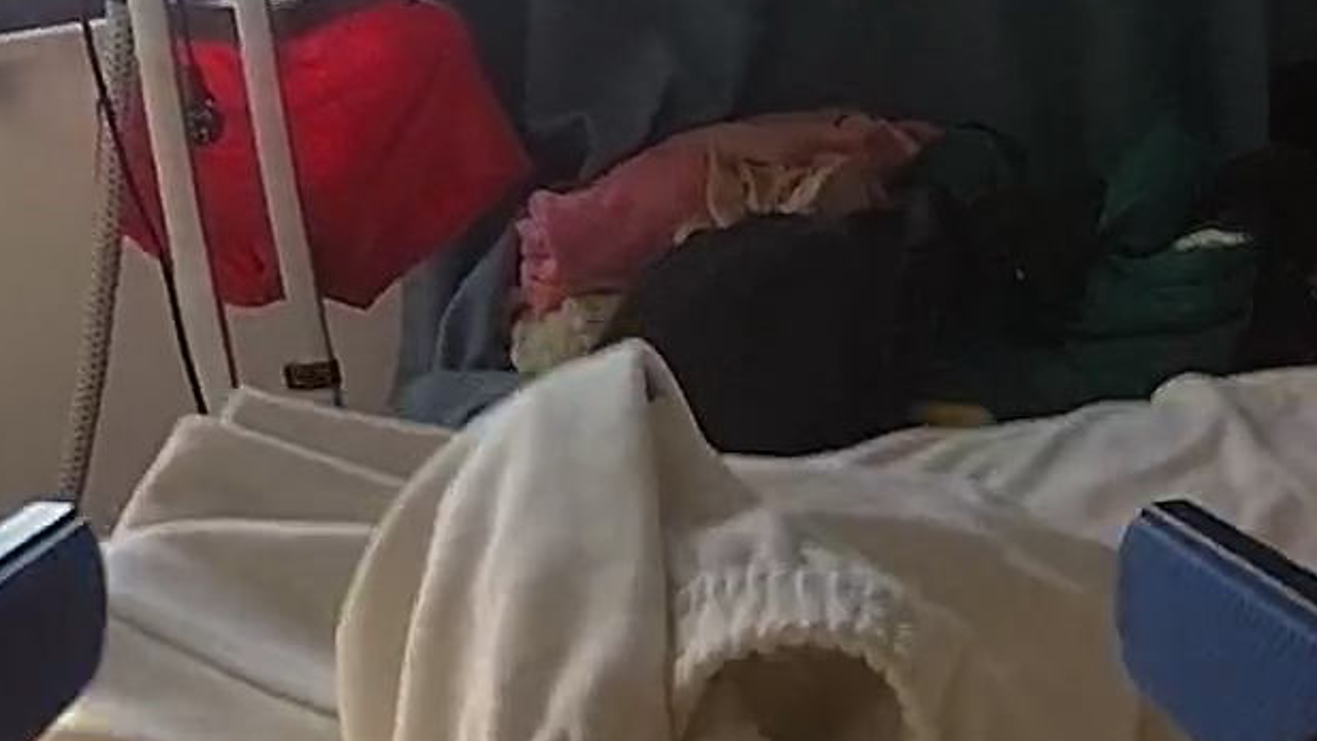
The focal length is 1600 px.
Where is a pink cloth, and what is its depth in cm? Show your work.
Location: (818, 161)
Edge pixels: (520, 256), (904, 127)
Size in the image = √((904 - 520)² + (256 - 127)²) = 405 px
Physical size ≈ 38.4 cm
Distance from the camera = focal length × physical size / size in the image = 1600 × 38.4 / 405 = 151.7 cm
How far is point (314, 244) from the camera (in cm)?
141.3
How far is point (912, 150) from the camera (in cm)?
149.9
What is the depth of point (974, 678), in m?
0.398
